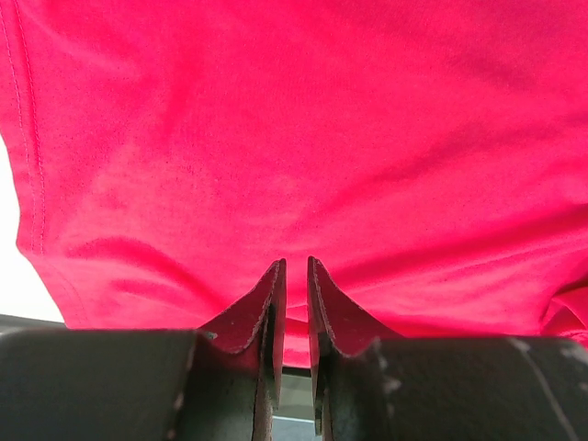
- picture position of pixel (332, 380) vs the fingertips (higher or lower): lower
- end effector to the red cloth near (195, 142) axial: 6 cm
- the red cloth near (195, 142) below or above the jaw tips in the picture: above
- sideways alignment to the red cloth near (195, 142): 5 cm left
